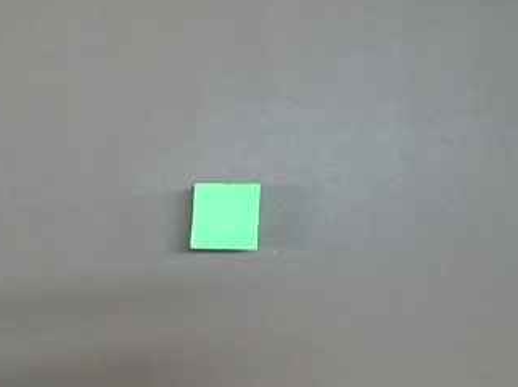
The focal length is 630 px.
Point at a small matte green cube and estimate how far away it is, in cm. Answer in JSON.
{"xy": [224, 225], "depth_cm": 55.4}
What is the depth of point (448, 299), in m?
0.607
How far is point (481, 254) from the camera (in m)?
0.603
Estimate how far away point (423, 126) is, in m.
0.598
